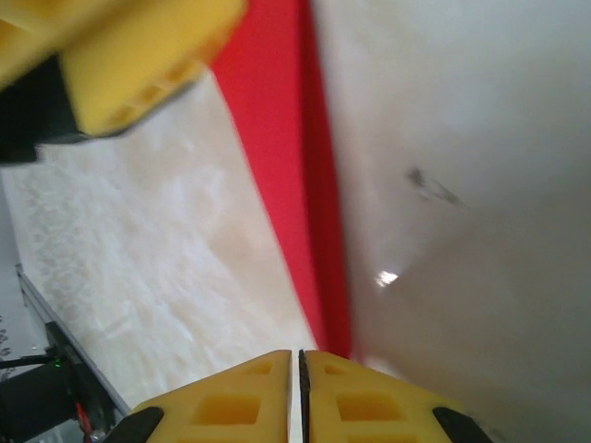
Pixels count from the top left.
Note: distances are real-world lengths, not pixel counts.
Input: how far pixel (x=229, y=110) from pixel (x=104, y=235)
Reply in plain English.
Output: About 16.8 cm, straight-line.
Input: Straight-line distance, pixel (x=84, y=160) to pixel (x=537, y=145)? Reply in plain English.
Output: 25.2 cm or so.
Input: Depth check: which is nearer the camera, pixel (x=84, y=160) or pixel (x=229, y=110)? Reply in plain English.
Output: I'd say pixel (x=229, y=110).
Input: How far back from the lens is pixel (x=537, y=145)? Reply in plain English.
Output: 6.3 cm.
